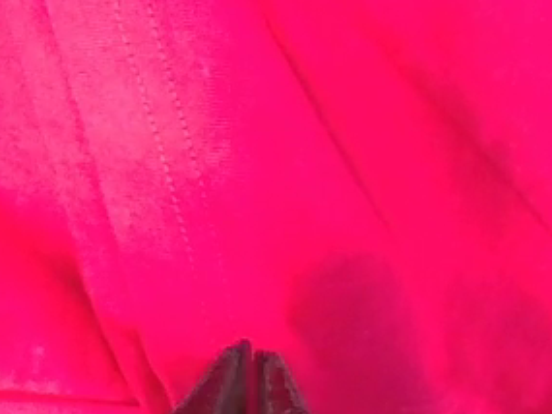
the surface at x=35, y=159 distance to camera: 168 mm
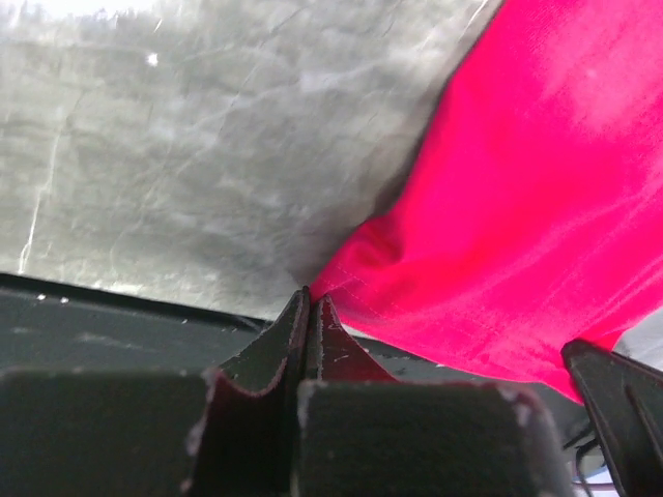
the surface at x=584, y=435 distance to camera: 339 mm
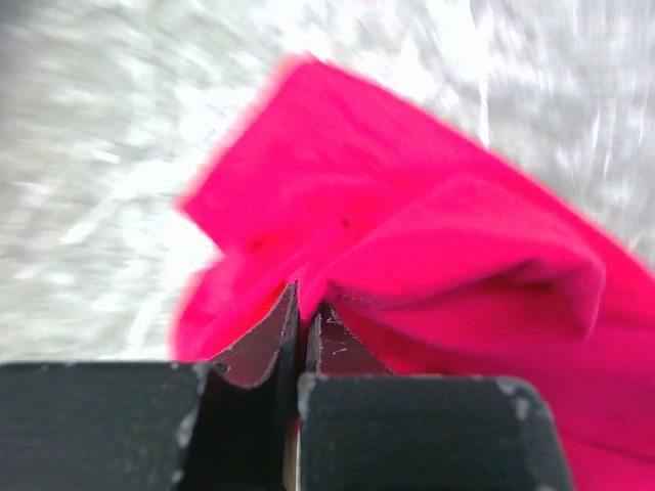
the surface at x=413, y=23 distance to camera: 261 mm
